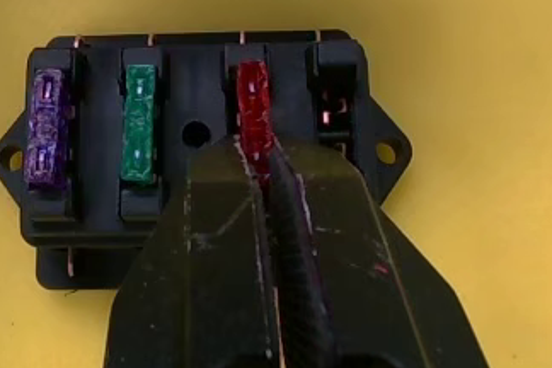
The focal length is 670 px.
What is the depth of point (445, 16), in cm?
14.5
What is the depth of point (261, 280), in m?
0.07
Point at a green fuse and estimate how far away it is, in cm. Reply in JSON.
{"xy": [138, 118], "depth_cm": 12.2}
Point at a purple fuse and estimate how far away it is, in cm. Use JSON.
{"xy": [48, 115], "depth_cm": 12.0}
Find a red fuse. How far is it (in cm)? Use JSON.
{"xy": [253, 79], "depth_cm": 11.3}
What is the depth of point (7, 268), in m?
0.14
